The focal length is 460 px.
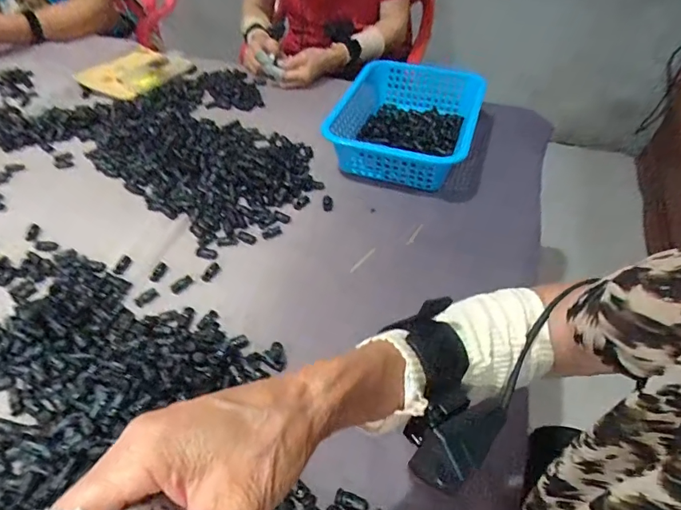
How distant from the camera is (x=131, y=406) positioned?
41.4 cm

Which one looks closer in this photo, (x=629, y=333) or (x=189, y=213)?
(x=629, y=333)

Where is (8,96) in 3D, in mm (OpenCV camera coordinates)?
(-634, -303, 876)

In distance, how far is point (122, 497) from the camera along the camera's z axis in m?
0.17

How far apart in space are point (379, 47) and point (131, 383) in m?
0.89

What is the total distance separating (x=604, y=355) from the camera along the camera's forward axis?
0.955ft

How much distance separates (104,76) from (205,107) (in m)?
0.25

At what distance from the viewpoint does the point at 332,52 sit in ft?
3.19

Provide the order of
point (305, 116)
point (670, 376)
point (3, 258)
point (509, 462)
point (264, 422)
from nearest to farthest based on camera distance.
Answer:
point (264, 422) → point (670, 376) → point (509, 462) → point (3, 258) → point (305, 116)

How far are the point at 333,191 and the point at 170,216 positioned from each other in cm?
24.2

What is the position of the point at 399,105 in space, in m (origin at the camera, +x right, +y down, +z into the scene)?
(0.117, -0.298, 0.914)

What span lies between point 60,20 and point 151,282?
0.78 m

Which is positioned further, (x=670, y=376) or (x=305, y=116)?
(x=305, y=116)

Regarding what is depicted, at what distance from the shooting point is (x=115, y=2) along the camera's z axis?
117.7cm

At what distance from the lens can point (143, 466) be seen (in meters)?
0.17

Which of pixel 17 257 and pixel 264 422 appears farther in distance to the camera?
pixel 17 257

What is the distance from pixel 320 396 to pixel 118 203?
602mm

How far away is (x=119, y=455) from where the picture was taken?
0.559ft

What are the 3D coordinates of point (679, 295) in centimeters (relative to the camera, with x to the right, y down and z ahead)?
(17.8, 2.1, 24.1)

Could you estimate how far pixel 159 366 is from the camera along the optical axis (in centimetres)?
45.7

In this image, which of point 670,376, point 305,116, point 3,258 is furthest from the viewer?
point 305,116

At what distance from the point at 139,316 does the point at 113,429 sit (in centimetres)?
17.1

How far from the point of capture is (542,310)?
33.0cm
